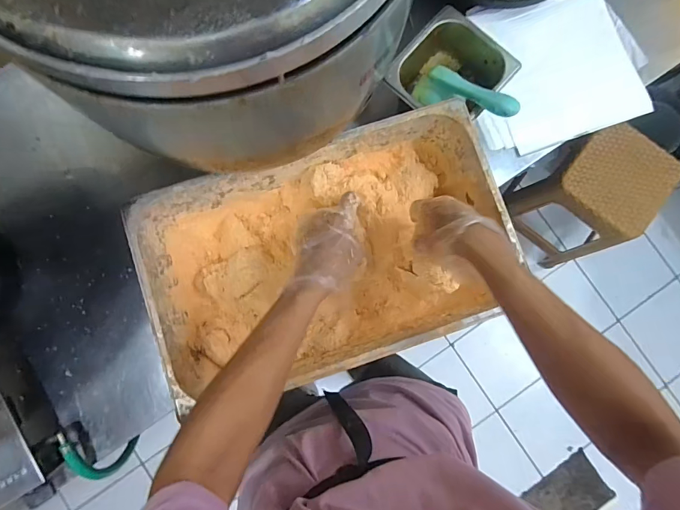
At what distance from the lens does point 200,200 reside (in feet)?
1.997

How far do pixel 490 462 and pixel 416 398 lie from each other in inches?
50.96

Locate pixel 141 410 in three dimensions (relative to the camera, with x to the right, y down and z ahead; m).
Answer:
(-0.339, 0.266, 0.661)

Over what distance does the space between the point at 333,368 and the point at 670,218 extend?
182.2cm

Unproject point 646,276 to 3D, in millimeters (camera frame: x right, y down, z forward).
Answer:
(1299, 91, 1637)

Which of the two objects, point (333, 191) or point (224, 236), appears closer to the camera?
point (333, 191)

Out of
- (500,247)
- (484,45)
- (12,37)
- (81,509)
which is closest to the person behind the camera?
(12,37)

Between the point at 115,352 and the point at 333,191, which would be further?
the point at 115,352

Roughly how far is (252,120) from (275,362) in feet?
1.009

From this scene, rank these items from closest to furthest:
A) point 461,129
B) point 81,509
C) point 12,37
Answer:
1. point 12,37
2. point 461,129
3. point 81,509

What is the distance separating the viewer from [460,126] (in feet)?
1.893

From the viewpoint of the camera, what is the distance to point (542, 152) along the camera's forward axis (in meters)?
0.723

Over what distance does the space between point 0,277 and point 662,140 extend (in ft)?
6.326

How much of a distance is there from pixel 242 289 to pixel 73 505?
1623mm

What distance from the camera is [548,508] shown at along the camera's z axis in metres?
1.529

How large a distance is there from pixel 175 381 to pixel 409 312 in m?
0.376

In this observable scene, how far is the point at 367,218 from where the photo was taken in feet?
2.040

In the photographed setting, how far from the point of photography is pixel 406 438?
1.533 ft

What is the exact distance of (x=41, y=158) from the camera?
70.6cm

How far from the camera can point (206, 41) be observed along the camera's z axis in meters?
0.289

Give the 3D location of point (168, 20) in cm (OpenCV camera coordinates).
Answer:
(-12.7, -17.4, 28.6)

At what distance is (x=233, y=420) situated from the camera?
1.188ft

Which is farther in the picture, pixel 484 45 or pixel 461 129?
pixel 484 45
